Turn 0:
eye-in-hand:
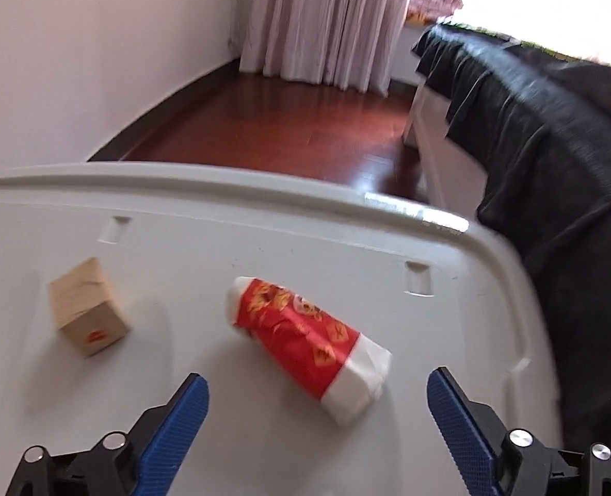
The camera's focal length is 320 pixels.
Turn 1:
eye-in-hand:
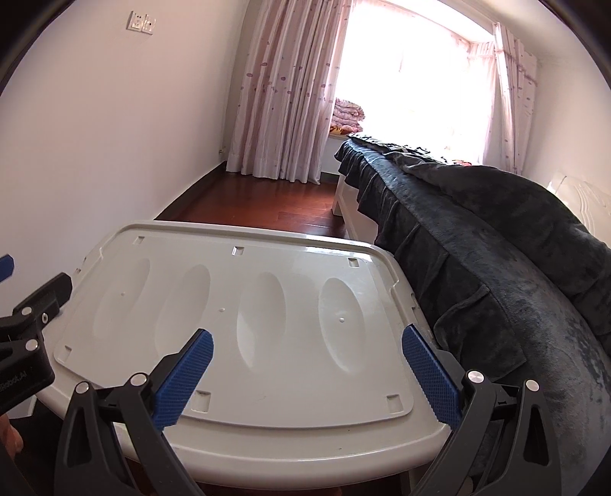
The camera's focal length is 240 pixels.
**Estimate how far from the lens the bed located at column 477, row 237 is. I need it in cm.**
about 34.5 cm

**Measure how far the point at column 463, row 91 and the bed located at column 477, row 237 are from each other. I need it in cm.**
about 269.4 cm

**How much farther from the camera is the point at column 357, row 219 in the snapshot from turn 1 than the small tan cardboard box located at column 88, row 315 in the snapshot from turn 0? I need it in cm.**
86.4 cm

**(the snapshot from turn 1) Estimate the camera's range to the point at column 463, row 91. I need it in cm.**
about 163.5 cm

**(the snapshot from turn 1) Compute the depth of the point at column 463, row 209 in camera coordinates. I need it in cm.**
about 43.0 cm

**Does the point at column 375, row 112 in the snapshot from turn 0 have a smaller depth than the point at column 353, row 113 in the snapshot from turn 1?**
yes

